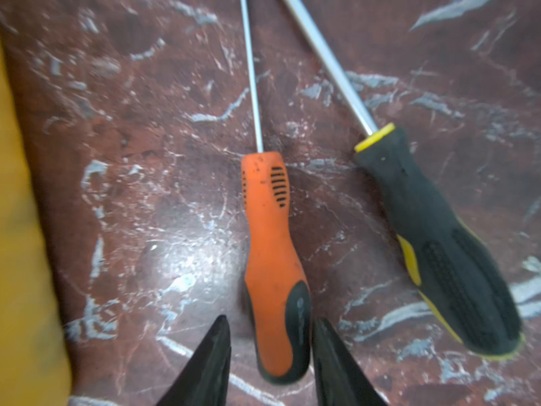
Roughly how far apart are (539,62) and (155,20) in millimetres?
144

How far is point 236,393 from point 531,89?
175mm

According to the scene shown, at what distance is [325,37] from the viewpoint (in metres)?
0.086

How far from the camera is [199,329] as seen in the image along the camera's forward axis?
0.114m

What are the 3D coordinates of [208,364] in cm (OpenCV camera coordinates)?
(-1.9, 4.5, 6.9)

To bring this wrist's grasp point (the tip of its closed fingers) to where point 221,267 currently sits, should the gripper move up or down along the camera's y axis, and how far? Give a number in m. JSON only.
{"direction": "up", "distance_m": 0.021}

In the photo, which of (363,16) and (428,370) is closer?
(363,16)

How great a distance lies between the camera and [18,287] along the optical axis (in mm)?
94

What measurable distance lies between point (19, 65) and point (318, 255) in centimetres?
15.2

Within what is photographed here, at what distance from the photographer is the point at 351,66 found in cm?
8.7

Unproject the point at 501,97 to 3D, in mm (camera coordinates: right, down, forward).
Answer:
(85, -36, 84)

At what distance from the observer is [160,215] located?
0.105 metres

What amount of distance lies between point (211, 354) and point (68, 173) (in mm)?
100

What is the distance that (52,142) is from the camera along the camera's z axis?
0.103m

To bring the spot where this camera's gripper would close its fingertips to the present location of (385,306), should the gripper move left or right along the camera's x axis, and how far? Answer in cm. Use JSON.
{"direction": "right", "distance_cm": 5.1}

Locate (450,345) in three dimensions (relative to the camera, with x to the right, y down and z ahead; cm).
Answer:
(8.1, 5.9, 10.3)

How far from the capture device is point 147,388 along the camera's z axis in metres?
0.124

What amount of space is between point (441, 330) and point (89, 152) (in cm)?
17.4

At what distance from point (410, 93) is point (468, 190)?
0.043 meters

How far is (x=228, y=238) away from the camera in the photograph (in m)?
0.104

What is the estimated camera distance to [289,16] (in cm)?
8.5

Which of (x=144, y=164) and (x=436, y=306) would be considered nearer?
(x=436, y=306)

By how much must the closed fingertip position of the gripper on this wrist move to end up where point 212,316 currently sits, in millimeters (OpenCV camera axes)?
(-28, 2, 16)

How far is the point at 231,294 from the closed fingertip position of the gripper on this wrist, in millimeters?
25
